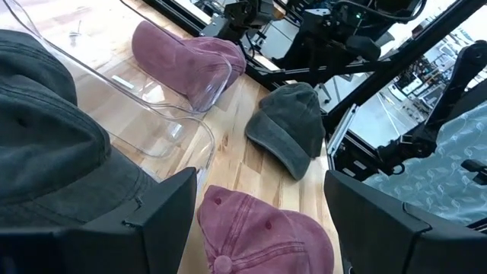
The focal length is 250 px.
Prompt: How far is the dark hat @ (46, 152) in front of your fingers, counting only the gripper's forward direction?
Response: 6.5 centimeters from the fingertips.

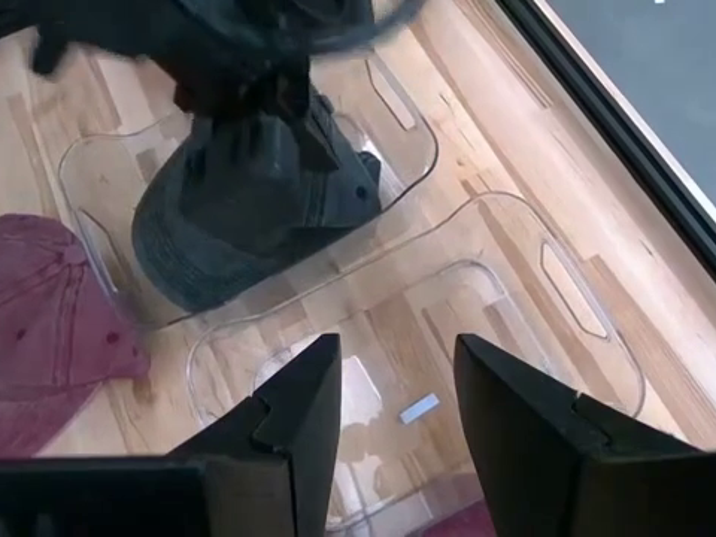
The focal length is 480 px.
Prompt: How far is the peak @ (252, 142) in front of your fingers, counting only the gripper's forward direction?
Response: 12.0 centimeters from the fingertips.

